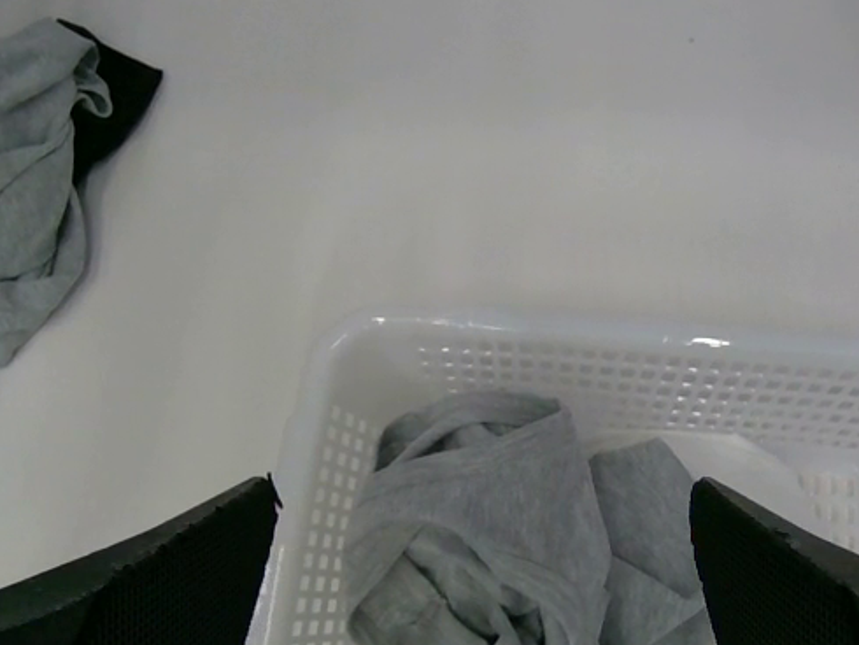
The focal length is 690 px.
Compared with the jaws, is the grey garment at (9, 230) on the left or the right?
Left, I think.
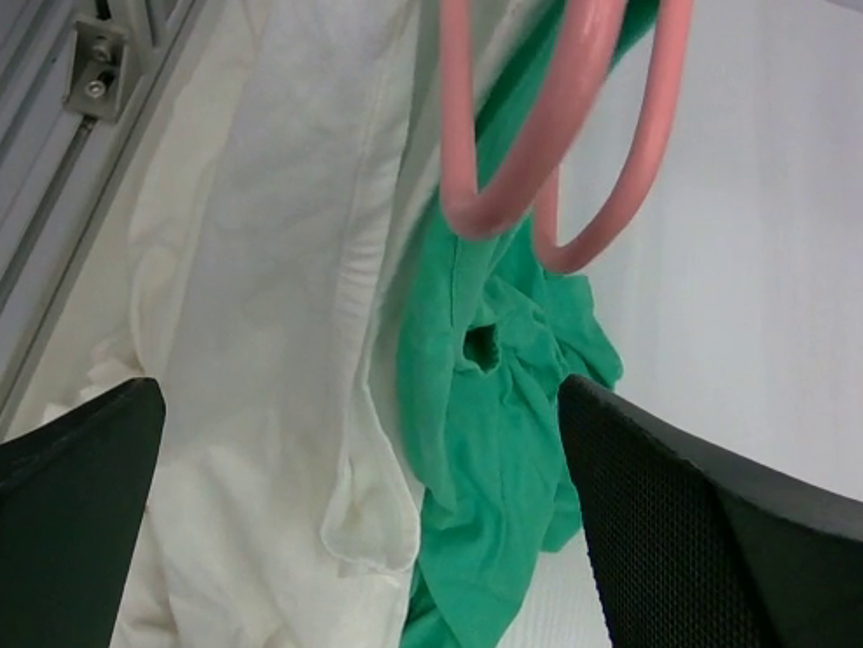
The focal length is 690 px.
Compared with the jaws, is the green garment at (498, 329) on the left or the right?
Right, I think.
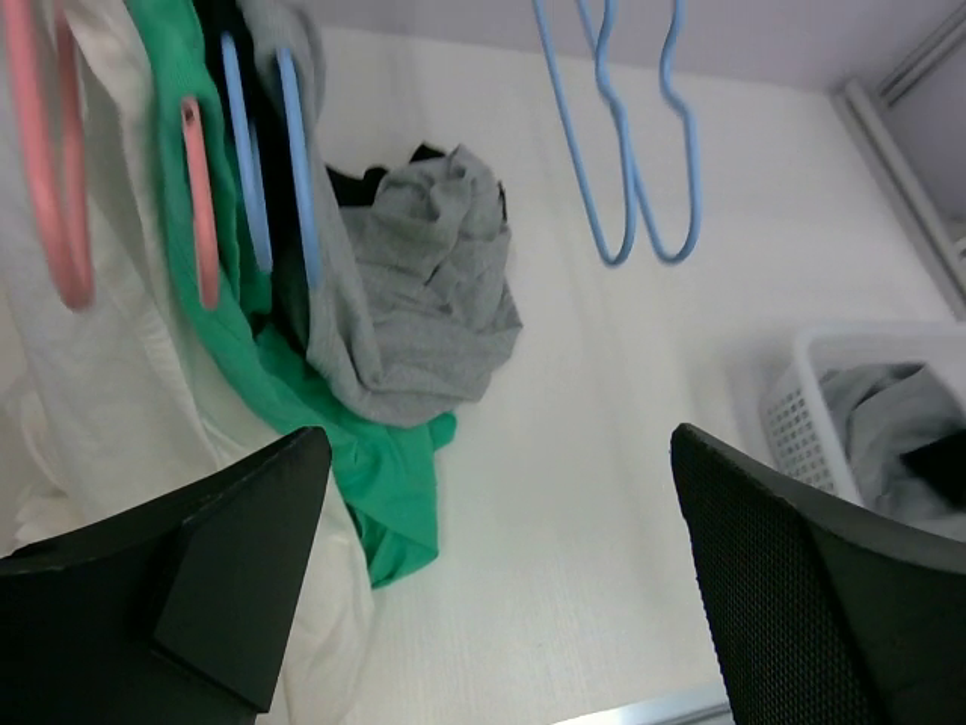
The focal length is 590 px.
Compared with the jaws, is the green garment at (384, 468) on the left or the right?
Left, I think.
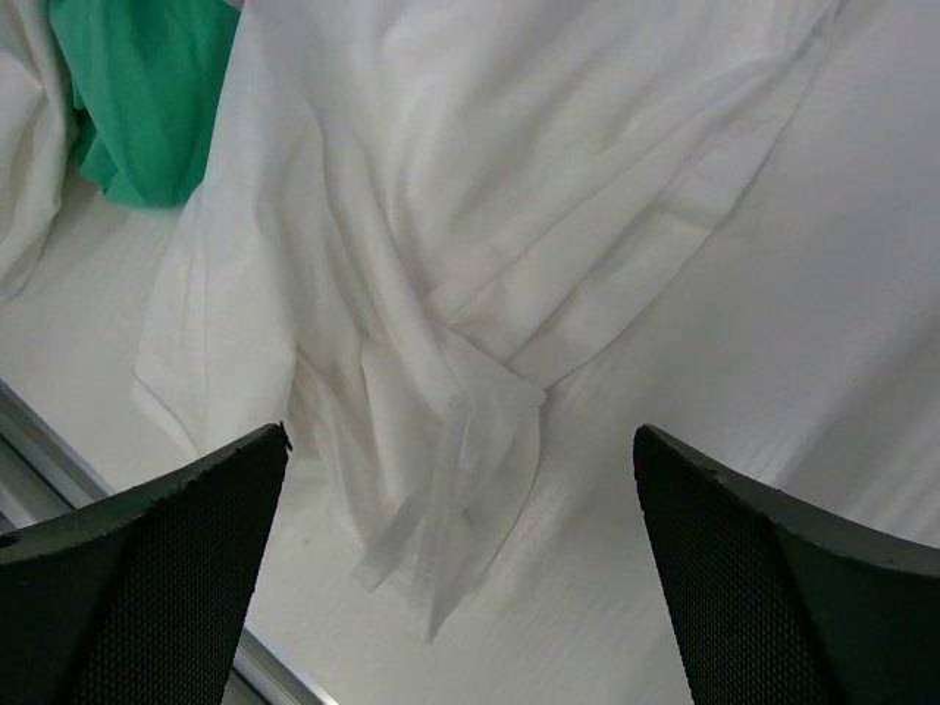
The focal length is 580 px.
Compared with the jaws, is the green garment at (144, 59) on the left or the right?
Left, I think.
